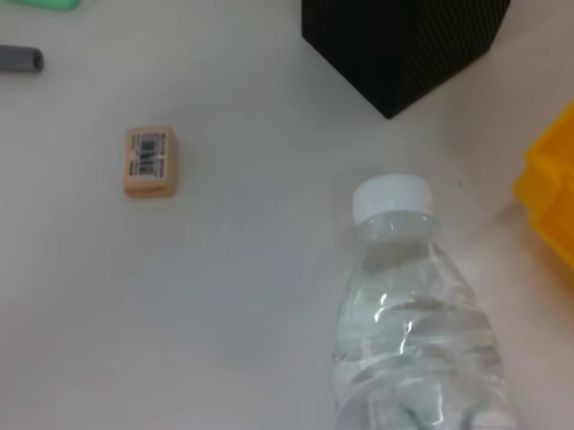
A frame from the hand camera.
Prompt: Tell me whether the eraser is left or right of the pen holder at (404, 40) in the image. Format: JSON
Response: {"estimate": "left"}

Prompt: is the eraser too wide for a gripper opening of 5.7 cm? Format: JSON
Response: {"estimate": false}

Prompt: The eraser doesn't move. Which direction in the frame, up or down, does the pen holder at (404, 40) have to travel to reach it? Format: JSON
Response: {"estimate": "down"}

